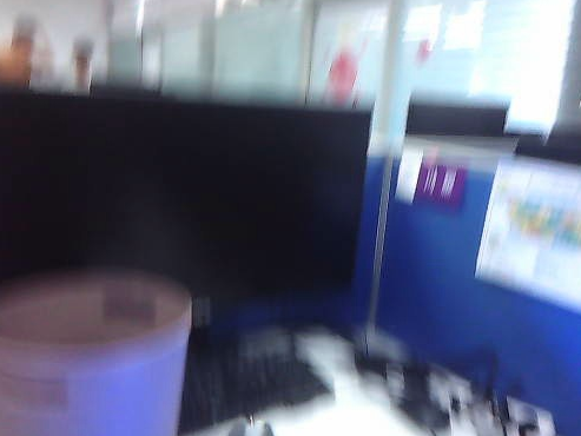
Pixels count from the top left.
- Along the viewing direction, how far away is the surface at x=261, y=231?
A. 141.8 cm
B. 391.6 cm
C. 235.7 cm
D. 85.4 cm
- D
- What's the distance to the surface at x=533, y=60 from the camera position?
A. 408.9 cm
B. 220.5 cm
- B
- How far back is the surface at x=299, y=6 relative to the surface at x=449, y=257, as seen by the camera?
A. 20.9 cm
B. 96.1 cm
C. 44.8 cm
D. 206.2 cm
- D
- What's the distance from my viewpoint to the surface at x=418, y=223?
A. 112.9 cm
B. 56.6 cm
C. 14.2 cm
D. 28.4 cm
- A
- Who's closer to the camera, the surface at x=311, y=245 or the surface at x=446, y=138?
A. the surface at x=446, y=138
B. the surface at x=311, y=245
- B
